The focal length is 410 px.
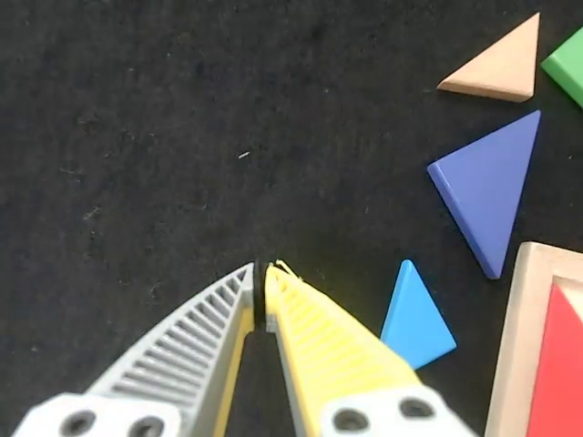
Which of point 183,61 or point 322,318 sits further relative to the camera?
point 183,61

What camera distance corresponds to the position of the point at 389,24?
0.556 ft

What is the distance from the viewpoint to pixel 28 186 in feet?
0.521

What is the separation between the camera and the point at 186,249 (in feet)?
0.512

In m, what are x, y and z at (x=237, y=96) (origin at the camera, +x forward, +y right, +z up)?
(0.165, -0.018, 0.046)

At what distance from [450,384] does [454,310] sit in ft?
0.086

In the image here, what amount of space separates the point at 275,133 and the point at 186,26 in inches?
2.26

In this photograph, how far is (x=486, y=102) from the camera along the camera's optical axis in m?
0.165

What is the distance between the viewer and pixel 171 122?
0.534ft

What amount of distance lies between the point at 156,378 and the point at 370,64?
0.457 feet

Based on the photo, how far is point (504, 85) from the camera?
0.159 m

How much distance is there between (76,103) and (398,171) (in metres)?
0.129

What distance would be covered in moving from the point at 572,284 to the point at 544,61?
0.087 metres

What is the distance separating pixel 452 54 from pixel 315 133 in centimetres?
6.5

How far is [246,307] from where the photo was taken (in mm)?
117

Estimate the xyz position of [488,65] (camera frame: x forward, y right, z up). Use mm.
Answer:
(160, 80, 57)

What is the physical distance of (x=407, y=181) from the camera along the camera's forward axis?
0.160m

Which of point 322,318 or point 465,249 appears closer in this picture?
point 322,318

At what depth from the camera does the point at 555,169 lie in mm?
162

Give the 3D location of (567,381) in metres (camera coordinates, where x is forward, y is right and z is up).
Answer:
(0.144, 0.100, -0.059)
